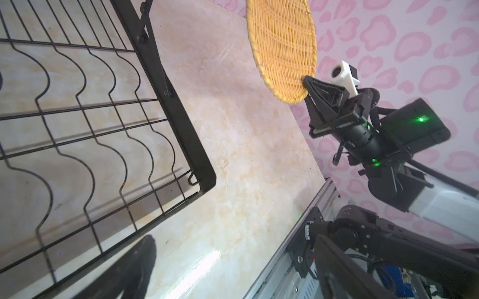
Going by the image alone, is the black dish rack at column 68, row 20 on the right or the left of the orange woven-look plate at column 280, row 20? Left
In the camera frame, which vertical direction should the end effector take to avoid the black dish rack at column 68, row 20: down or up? Down
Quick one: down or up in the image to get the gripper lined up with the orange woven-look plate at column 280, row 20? Up
